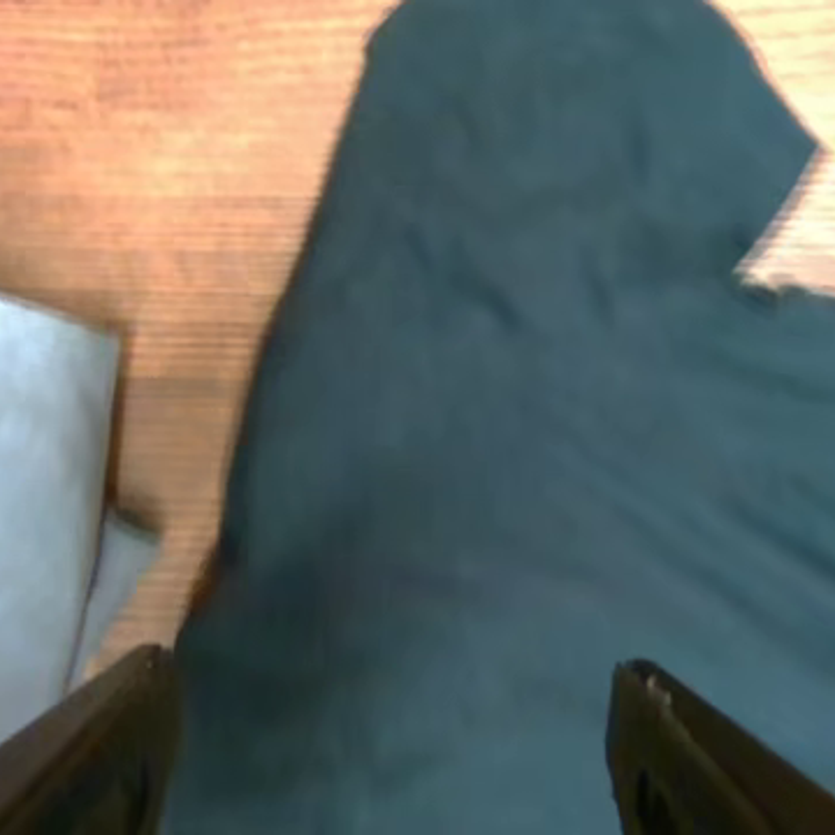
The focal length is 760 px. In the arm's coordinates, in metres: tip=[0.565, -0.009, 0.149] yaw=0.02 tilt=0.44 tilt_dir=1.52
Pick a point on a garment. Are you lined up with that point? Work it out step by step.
Garment: pixel (599, 460)
Where the gripper would land: (380, 511)
Offset right in the image ≈ 0.072 m
Offset up in the image ≈ 0.018 m
Image right, in the arm's axes = (cos(yaw), sin(yaw)) = (cos(0.02), sin(0.02)) = (1.000, 0.020)
Image up, in the arm's axes = (-sin(yaw), cos(yaw)) = (-0.020, 1.000)
Move = offset right × image right + offset up × image up = 0.072 × (1.000, 0.020) + 0.018 × (-0.020, 1.000) = (0.072, 0.019) m
Target = tip + move = (0.565, -0.009) + (0.072, 0.019) = (0.637, 0.010) m
Length of the move = √(0.072² + 0.019²) = 0.074 m
Lined up (within 0.02 m)? 0.074 ≥ 0.02, so no
